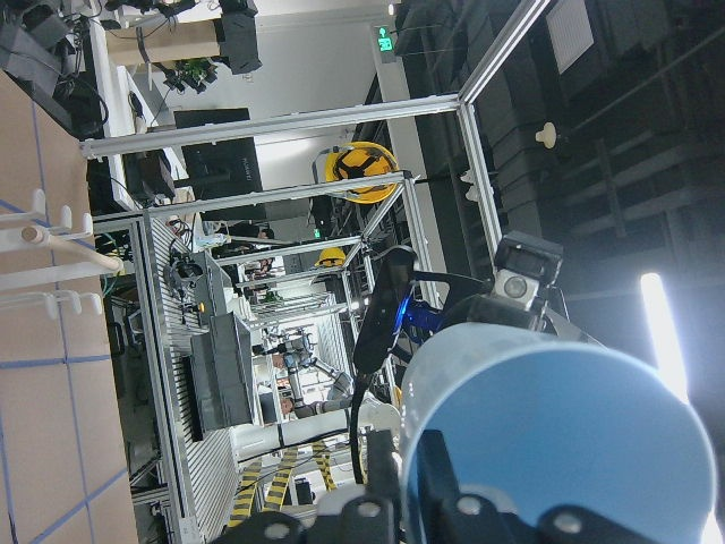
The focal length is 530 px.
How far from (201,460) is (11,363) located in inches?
50.97

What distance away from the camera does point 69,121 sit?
1120 mm

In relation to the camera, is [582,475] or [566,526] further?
[582,475]

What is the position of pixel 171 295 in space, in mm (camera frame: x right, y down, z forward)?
(-693, 76, 1878)

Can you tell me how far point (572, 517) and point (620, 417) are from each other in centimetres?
8.4

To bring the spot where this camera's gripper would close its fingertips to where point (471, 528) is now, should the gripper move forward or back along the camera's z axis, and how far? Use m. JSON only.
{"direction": "back", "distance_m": 0.054}

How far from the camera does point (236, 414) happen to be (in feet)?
5.923

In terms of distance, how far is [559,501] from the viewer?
0.632 feet

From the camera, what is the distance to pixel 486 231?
1.269 meters

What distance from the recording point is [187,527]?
1.624 metres

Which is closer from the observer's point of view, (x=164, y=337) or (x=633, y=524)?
(x=633, y=524)

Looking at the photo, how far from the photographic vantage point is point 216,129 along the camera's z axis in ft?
3.930

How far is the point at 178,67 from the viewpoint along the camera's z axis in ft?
6.939

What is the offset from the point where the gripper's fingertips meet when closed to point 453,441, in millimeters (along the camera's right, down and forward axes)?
(20, 4, 33)

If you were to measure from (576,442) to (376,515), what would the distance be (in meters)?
0.107

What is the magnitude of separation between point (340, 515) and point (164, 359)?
1.703 metres

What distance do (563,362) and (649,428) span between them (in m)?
0.035

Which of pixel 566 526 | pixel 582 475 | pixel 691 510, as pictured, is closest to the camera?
pixel 566 526

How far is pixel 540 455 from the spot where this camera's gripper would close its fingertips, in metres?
0.062

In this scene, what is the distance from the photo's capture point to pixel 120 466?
42.29 inches

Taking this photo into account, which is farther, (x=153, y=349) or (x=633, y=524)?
(x=153, y=349)

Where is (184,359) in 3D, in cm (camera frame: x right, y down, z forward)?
(-63.9, 30.2, 185.0)

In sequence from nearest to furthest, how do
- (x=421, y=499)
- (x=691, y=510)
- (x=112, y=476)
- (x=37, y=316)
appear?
(x=421, y=499) → (x=691, y=510) → (x=37, y=316) → (x=112, y=476)

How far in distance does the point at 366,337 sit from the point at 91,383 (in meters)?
0.840

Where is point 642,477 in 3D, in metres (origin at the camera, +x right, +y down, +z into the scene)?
(0.092, 0.068, 0.175)

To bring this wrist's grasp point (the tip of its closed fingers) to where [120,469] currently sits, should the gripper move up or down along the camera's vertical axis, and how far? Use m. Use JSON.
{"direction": "down", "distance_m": 0.343}

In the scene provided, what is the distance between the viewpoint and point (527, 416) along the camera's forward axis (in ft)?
0.621
